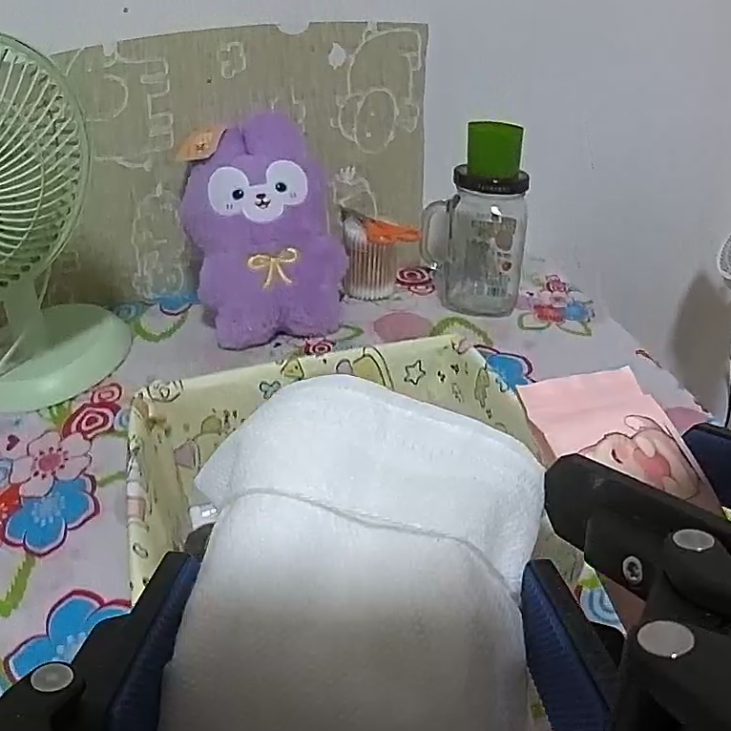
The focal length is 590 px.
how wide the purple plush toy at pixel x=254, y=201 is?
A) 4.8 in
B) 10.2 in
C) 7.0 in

A) 4.8 in

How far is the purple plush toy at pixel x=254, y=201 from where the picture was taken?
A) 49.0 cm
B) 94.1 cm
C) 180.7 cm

A) 49.0 cm

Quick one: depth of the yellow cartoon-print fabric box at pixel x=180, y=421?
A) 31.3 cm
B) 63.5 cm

A) 31.3 cm

